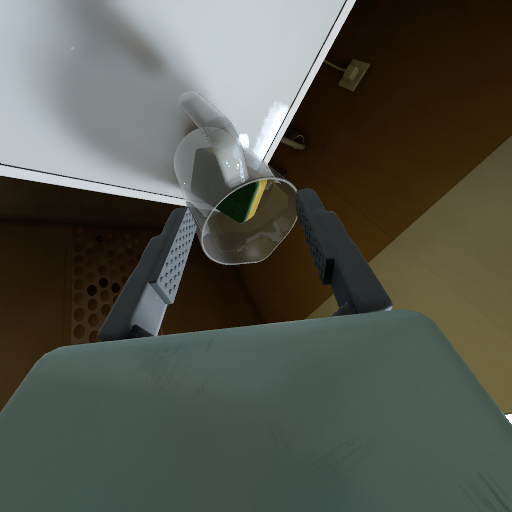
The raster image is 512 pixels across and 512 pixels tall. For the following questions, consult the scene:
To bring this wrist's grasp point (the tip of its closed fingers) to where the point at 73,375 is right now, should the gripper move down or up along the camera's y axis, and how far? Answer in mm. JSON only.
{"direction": "down", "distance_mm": 56}

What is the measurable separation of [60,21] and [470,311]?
2.925 feet

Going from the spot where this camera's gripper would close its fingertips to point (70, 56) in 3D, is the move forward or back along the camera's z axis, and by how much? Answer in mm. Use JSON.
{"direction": "forward", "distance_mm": 41}

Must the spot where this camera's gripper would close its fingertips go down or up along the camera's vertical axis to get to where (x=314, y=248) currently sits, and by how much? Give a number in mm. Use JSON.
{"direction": "down", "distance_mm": 29}

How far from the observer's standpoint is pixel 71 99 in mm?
190

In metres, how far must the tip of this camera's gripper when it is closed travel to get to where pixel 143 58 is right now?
0.194

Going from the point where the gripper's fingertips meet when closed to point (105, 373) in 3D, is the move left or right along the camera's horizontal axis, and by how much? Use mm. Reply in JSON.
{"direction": "left", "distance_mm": 22}

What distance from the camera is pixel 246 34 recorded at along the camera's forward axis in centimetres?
21.4

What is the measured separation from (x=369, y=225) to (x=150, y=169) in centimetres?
72.2

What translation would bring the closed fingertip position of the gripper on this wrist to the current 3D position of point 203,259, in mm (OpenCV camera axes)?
(-338, 55, 1204)

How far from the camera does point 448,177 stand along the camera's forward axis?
1.878 feet

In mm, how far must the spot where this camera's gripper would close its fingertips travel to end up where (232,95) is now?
203

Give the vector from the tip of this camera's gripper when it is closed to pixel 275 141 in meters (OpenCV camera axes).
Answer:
(0.039, -0.150, 0.191)

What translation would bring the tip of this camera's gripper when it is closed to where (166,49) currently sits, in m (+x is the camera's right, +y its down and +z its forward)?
(-0.078, -0.166, 0.064)

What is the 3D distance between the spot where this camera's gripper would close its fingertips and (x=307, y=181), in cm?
89.3

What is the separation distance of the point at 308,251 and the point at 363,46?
780 millimetres

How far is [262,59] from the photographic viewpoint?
0.236 meters

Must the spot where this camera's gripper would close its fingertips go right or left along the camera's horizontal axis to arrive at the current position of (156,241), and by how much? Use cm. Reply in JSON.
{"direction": "left", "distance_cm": 4.1}

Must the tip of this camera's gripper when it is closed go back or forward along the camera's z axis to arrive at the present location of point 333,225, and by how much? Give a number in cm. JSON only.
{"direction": "back", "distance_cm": 4.2}

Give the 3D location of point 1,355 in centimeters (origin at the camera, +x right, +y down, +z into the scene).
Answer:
(-78.7, 30.8, 62.6)
